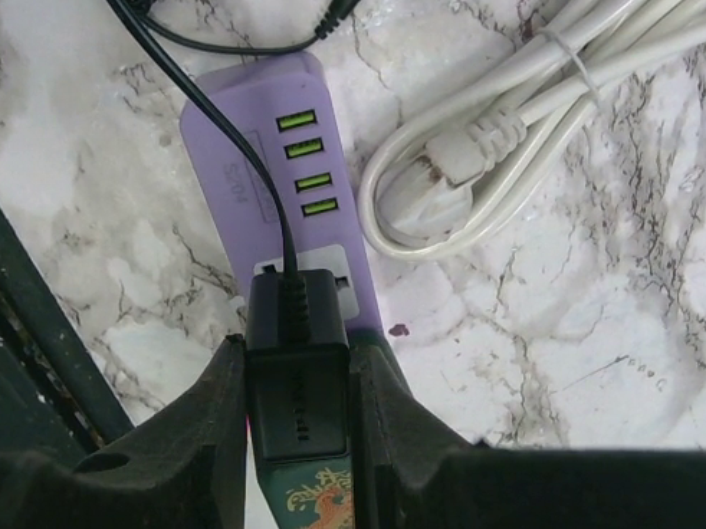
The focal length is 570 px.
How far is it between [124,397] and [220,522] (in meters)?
0.21

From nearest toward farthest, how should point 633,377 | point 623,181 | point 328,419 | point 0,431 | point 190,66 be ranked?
point 328,419, point 190,66, point 623,181, point 0,431, point 633,377

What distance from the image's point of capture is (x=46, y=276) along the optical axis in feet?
0.75

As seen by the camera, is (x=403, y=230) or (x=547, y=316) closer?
(x=403, y=230)

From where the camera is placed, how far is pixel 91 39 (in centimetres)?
18.7

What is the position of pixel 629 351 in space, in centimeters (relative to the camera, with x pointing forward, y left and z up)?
(29.2, -14.2, -4.5)

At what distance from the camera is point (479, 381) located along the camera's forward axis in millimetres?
290

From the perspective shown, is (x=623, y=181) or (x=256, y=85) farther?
(x=623, y=181)

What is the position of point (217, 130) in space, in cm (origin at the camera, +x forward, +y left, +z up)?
(17.8, 4.3, 4.3)

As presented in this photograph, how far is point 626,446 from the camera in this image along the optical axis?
332 mm

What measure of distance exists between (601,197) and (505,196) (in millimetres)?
60

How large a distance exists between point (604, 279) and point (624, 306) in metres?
0.02

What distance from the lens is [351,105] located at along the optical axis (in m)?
0.21

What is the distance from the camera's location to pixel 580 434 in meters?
0.32

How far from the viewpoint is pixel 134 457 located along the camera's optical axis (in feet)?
0.24

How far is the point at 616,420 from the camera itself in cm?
31.9

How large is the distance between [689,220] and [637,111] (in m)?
0.06

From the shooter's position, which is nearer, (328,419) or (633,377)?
(328,419)

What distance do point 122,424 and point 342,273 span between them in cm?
15.5

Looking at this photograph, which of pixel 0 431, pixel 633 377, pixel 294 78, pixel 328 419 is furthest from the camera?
pixel 633 377

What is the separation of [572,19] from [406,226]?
8.6 cm

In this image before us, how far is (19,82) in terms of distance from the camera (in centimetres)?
19.1

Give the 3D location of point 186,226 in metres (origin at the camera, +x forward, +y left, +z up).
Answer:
(0.226, 0.067, 0.015)
